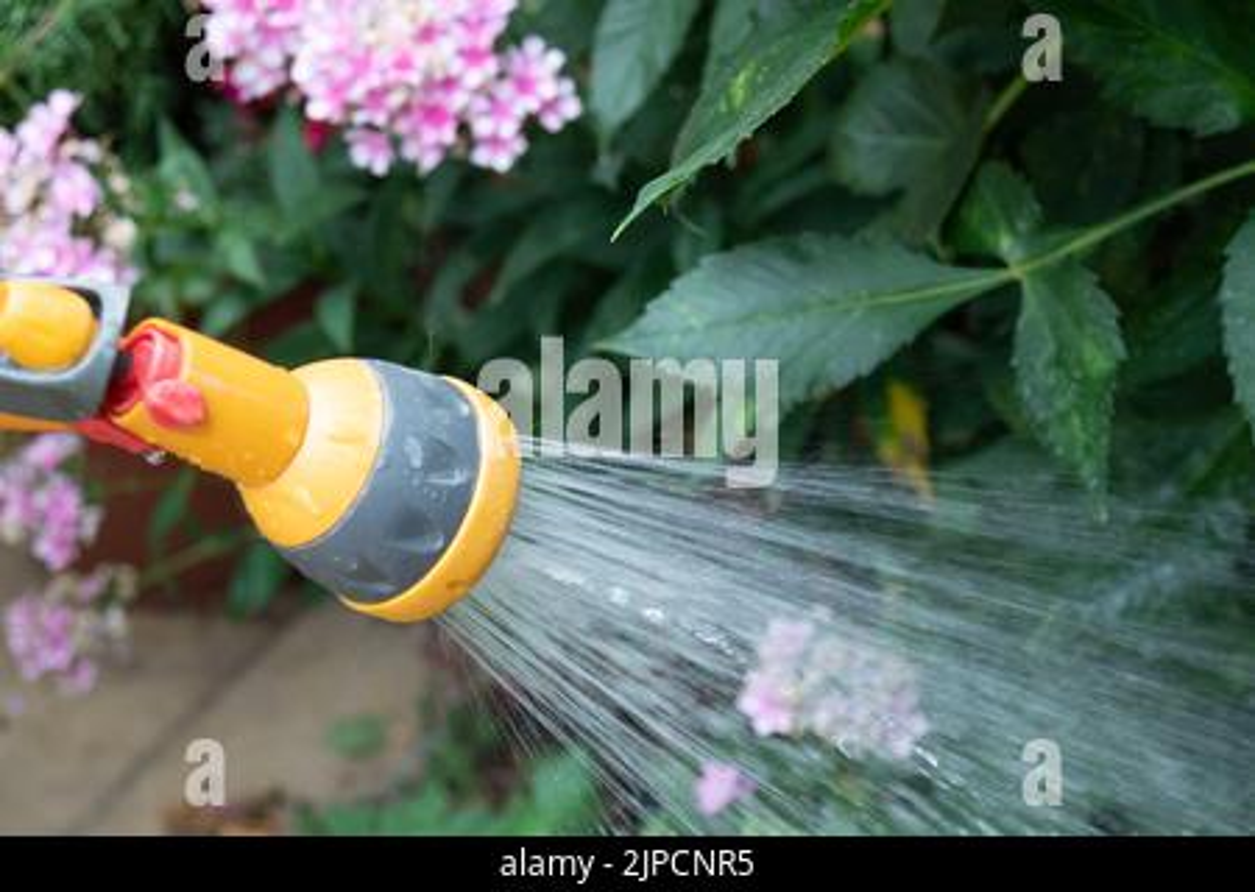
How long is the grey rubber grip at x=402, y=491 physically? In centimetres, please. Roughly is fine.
6cm.
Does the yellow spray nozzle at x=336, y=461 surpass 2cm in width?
Yes.
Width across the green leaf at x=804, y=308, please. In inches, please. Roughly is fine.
Probably around 2in.
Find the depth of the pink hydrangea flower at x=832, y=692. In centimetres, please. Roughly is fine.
The depth is 88cm.
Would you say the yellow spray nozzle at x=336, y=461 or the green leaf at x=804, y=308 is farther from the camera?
The green leaf, by depth.
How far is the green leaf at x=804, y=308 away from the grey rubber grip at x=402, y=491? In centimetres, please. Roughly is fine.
My estimate is 17cm.
